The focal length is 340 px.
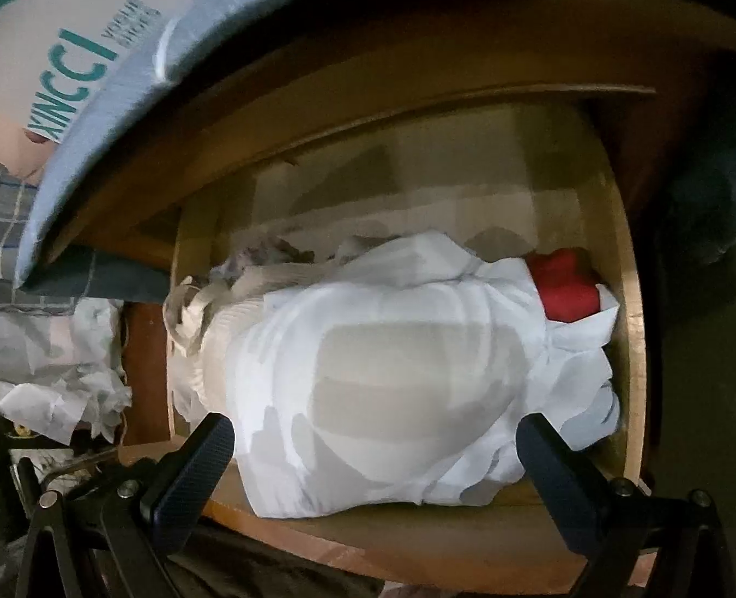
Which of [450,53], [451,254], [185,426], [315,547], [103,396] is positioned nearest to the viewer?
[450,53]

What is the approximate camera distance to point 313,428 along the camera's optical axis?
0.510 ft

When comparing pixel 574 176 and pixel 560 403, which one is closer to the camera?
pixel 560 403

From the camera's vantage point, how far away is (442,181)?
0.261m

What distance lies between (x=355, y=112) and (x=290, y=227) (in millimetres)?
207

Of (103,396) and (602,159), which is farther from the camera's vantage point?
(103,396)

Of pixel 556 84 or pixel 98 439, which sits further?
pixel 98 439

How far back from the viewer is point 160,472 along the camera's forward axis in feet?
0.221

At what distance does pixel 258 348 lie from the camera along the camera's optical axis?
0.178 meters

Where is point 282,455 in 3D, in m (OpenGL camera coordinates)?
(-0.044, -0.080, -0.156)

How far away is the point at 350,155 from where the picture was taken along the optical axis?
30.4 cm

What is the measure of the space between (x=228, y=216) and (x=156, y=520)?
1.146 ft

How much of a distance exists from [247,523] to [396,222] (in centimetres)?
23.9

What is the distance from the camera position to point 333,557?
11.5cm

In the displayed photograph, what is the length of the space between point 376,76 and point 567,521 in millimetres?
150

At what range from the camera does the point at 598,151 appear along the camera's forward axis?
150mm

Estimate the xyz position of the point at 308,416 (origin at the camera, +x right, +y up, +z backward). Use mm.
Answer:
(-30, -58, -157)

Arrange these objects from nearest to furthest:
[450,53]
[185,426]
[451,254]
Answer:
1. [450,53]
2. [451,254]
3. [185,426]

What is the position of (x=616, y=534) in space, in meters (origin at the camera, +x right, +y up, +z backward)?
(0.053, -0.049, -0.043)

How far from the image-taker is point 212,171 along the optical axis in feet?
0.521

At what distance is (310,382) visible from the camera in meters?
0.161

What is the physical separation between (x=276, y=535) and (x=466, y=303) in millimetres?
147

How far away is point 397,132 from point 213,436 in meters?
0.288
